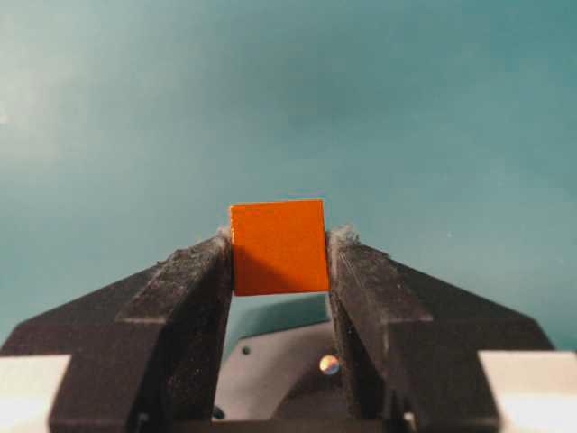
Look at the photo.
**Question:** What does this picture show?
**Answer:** It shows a gripper with dark fingers and an orange block between their tips, against a plain blue-green surface.

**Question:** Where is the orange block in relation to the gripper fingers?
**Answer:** Between the fingertips

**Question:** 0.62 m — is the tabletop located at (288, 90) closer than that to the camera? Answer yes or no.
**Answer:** Yes.

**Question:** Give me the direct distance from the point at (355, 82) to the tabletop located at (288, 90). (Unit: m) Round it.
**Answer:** About 0.04 m.

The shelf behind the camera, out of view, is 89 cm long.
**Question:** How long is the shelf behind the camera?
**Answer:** The shelf is 89 cm long.

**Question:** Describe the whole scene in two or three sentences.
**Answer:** Two dark gripper fingers reach in from the bottom of the view, with an orange block between their tips. Behind them is a plain blue-green surface. A grey piece with a small shiny round spot on it can be seen low in the picture, between the fingers.

